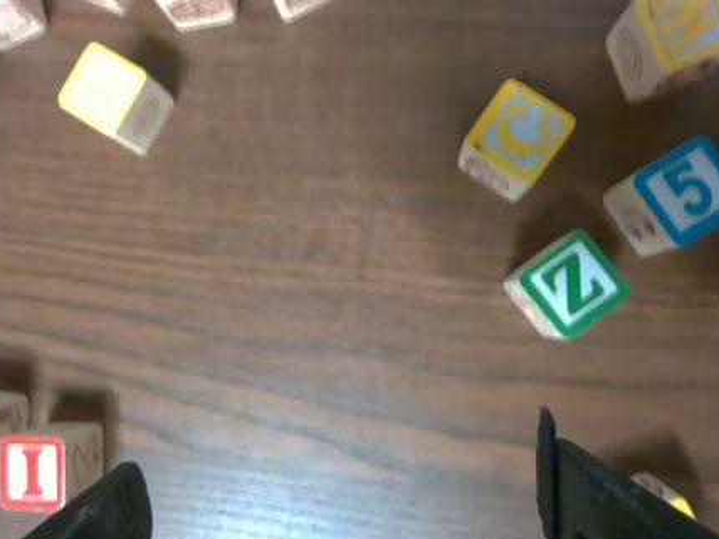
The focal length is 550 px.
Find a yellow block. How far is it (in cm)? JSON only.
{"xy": [104, 83], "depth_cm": 22.1}
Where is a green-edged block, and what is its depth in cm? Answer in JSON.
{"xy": [575, 286], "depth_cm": 19.5}
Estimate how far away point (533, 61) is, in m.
0.23
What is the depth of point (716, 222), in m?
0.19
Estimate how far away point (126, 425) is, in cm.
24.9
